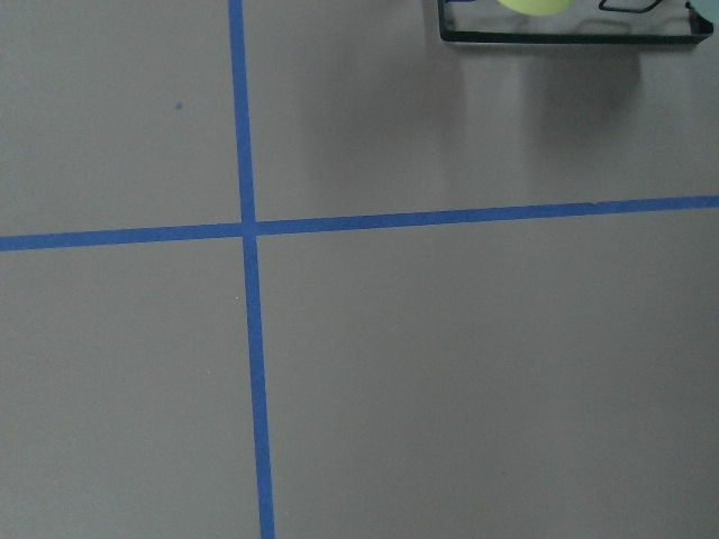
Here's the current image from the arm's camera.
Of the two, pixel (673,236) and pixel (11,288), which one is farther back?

pixel (673,236)

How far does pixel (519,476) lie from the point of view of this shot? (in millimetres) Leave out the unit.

402

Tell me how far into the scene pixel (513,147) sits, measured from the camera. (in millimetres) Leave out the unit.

411

